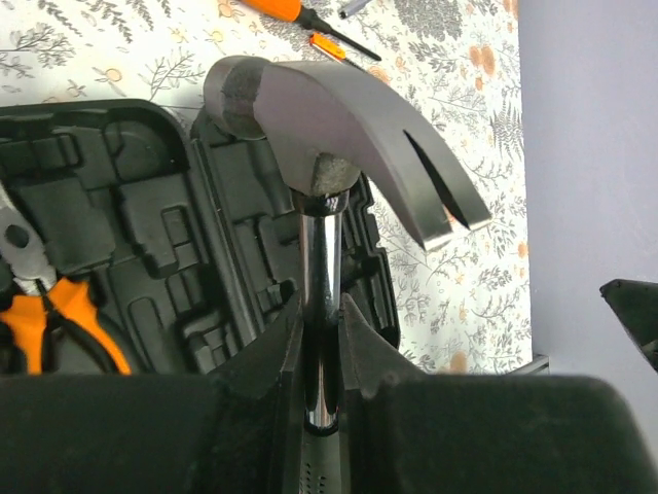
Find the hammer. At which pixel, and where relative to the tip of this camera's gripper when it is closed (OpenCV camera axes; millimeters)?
[330,112], offset (4, -43, -79)

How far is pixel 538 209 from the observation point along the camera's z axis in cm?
70.8

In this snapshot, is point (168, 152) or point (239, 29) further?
point (239, 29)

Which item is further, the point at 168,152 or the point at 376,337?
the point at 168,152

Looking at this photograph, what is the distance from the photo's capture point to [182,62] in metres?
0.28

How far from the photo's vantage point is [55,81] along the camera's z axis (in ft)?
0.76

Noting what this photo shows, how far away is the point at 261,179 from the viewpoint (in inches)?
12.09

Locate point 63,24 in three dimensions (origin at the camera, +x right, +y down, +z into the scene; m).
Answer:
(-0.159, -0.135, 0.234)

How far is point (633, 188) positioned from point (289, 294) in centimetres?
59.7

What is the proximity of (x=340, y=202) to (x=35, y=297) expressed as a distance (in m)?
0.19

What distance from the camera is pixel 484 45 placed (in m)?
0.59

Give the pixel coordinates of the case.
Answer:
(154,226)

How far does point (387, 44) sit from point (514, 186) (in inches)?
13.40

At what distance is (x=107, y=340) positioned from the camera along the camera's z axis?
8.69 inches

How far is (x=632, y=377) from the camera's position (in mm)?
629

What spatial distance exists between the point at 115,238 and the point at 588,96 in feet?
2.40

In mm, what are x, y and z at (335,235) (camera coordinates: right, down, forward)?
(1, -4, 96)

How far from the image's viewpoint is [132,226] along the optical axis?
231 mm

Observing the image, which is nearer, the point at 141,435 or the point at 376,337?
the point at 141,435
